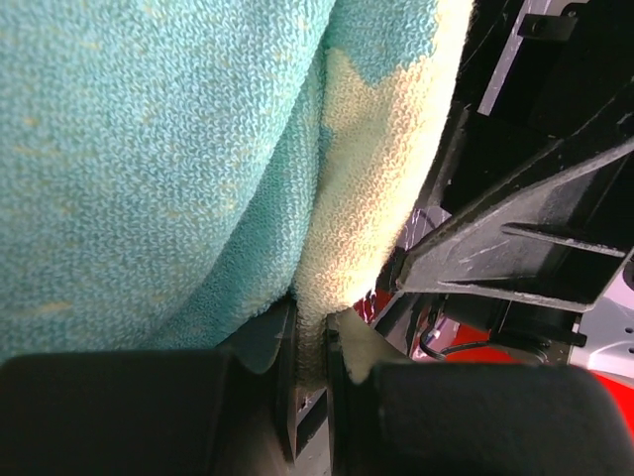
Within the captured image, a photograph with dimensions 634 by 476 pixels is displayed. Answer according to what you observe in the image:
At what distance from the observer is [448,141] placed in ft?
0.59

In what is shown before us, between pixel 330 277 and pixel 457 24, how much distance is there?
7.4 centimetres

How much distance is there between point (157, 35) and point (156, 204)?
35mm

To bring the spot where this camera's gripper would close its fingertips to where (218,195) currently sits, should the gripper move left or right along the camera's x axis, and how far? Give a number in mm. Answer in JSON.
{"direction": "left", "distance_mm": 22}

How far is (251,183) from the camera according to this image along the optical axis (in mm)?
100

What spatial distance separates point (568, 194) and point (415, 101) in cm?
6.8

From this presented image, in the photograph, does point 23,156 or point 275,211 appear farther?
point 275,211

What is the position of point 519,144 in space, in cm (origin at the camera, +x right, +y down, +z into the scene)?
(8.8, -4.2, 16.7)

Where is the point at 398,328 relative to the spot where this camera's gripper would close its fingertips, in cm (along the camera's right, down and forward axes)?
(7.8, 6.3, 21.6)

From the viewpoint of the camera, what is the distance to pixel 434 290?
12.4 centimetres

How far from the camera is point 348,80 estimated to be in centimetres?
10.3

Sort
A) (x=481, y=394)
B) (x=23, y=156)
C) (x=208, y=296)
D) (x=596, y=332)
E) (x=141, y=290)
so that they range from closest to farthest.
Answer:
(x=481, y=394), (x=23, y=156), (x=141, y=290), (x=208, y=296), (x=596, y=332)

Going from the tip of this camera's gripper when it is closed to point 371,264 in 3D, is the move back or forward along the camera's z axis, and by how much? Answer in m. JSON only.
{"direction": "back", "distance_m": 0.033}

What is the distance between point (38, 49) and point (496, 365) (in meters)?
0.08

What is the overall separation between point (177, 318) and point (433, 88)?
9.2cm

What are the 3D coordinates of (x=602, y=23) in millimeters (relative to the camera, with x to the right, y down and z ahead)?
(102, -78, 137)

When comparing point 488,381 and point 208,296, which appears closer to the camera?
point 488,381

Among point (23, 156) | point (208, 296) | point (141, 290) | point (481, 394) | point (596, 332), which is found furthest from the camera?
point (596, 332)

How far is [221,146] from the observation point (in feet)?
0.30

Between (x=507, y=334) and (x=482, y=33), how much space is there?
334 mm

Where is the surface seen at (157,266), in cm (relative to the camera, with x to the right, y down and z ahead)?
(-3.9, 0.6, 9.3)

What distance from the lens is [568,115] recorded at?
148 millimetres

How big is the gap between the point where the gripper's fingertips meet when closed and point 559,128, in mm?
116

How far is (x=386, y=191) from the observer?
0.347 feet

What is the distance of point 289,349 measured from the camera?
9.7cm

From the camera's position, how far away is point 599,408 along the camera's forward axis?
0.03m

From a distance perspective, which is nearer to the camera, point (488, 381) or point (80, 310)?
point (488, 381)
